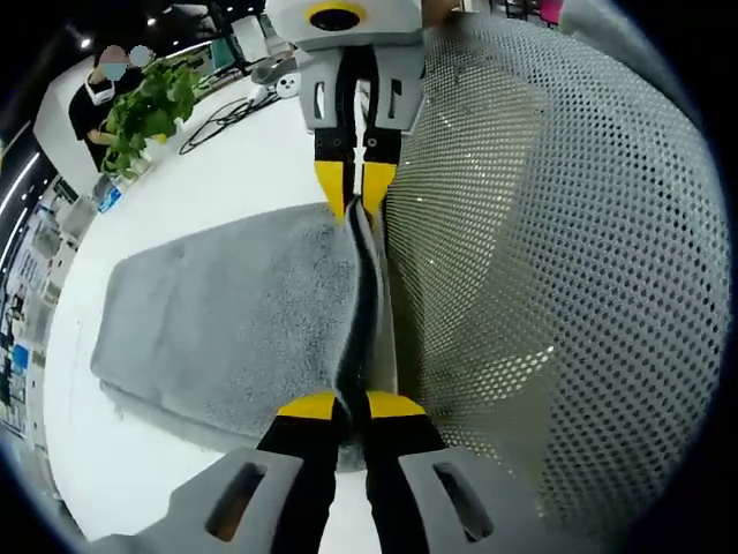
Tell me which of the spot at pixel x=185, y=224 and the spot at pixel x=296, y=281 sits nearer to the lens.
The spot at pixel x=296, y=281
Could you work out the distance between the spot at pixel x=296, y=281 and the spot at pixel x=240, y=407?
9.0 cm
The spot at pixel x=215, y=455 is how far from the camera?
11.4 cm
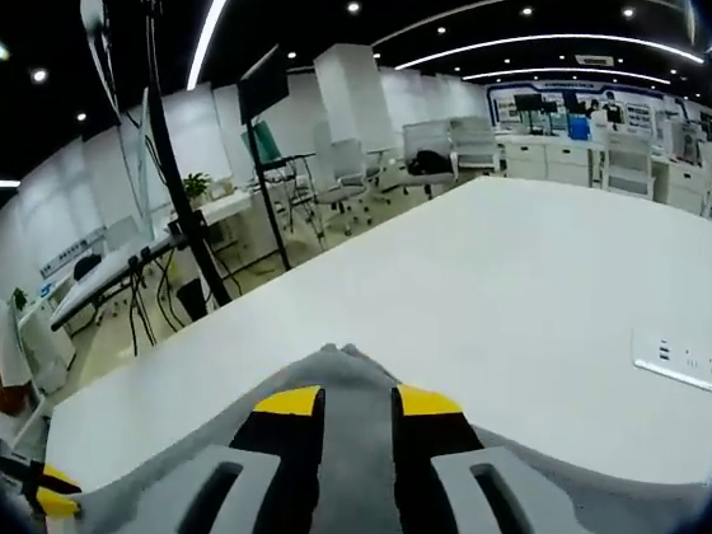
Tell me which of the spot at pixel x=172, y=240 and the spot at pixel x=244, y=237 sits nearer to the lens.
The spot at pixel x=172, y=240
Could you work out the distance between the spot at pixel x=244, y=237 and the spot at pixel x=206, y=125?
253.7 cm
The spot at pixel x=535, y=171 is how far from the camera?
186.6 cm
